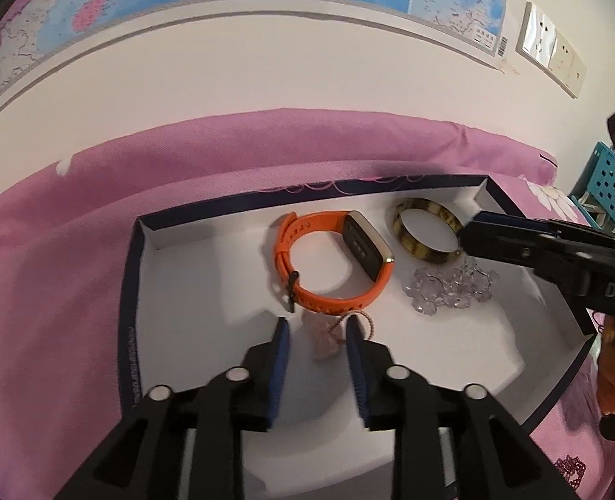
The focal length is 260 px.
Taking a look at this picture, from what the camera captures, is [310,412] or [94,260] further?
[94,260]

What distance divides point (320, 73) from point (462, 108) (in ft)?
0.614

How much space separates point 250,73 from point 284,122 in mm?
55

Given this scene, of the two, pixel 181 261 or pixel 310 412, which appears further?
pixel 181 261

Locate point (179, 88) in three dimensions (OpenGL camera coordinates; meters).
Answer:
(-0.109, 0.137, -0.171)

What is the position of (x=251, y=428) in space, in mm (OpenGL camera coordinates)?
(-17, -53, -63)

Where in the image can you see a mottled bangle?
(427, 231)

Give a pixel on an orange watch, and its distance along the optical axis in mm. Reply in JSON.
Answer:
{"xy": [331, 260], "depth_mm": 159}

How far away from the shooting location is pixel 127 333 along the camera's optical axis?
9.7cm

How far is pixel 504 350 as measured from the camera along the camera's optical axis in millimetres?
127

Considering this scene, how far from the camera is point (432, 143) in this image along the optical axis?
0.826 ft

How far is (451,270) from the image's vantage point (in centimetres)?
16.0

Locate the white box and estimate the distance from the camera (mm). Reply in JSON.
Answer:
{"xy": [193, 290], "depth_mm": 138}

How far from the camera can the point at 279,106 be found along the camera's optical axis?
0.694 feet

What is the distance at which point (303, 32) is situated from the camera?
16.2 cm

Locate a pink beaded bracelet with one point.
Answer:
[329, 334]

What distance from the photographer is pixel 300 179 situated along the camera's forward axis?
0.171 metres

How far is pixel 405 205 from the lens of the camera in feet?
0.633

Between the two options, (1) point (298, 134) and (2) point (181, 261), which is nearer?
(2) point (181, 261)

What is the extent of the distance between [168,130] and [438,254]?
235mm

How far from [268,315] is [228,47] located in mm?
205
